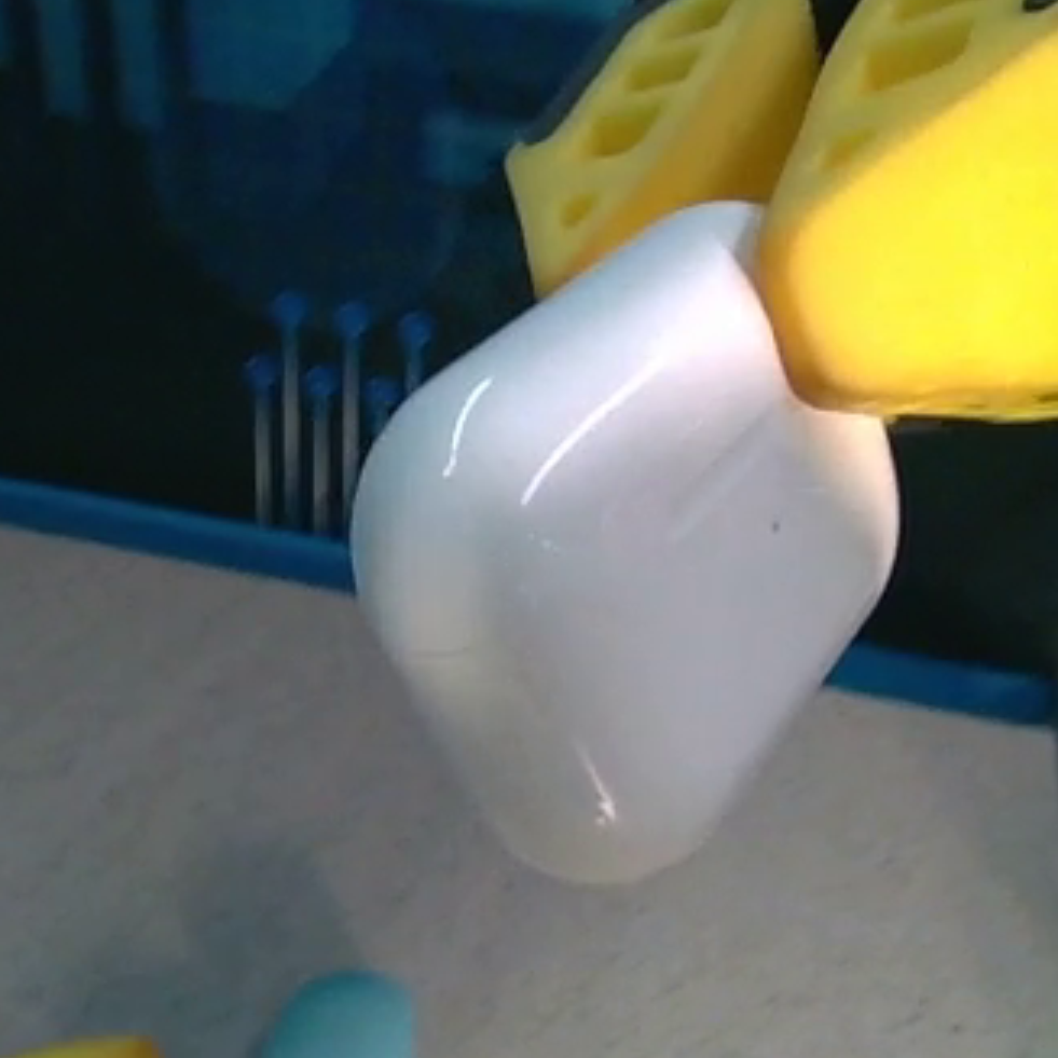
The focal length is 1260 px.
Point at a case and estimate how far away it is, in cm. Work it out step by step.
Position in the image: (622, 548)
Edge pixels: (495, 333), (772, 743)
Size in pixels = √((772 − 495)² + (743 − 333)²) = 495 px
Actual size ≈ 4.0 cm
Distance from the camera = focal length × actual size ÷ size in pixels = 1260 × 4.0 ÷ 495 = 10.2 cm
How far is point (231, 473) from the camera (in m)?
0.755
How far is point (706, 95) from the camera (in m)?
0.127
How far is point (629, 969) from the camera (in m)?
0.453
